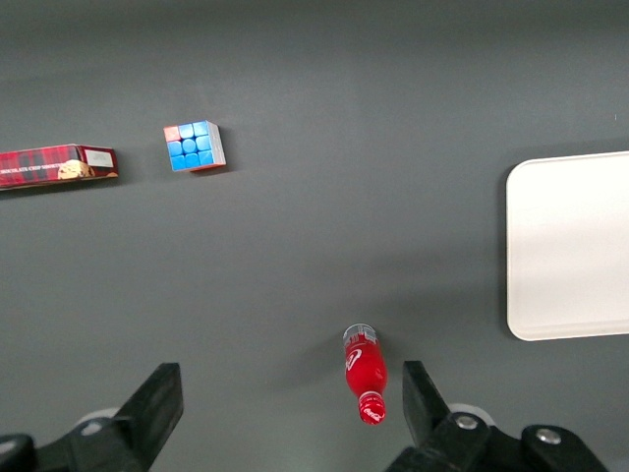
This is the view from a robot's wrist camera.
### When adding a border on one side to centre the colour cube at (195, 147), which side gets the border, right or left?
left

### If this photo is mirrored horizontally, which side of the colour cube at (195, 147) will the red bottle at (366, 369) be on, right or left?
left

### Sideways bump of the red bottle at (366, 369) with the gripper: trailing edge is left or right, camera view?
left

